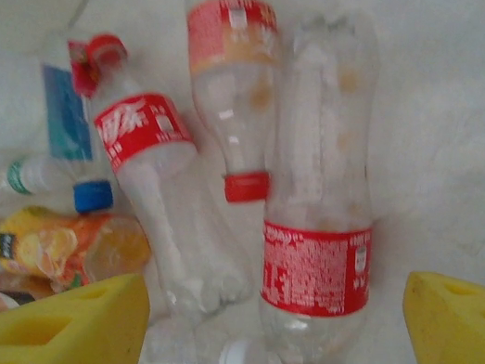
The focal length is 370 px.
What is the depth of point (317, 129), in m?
0.214
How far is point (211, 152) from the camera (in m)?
0.292
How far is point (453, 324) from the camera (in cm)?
7.0
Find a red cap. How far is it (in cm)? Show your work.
Position in the image: (243, 188)
Edge pixels: (224, 190), (268, 184)
Span in pixels = √((268 - 224)² + (190 - 184)²) = 44 px
Physical span ≈ 2.8 cm
Distance = focal length · physical span / span in pixels = 370 · 2.8 / 44 = 23.5 cm
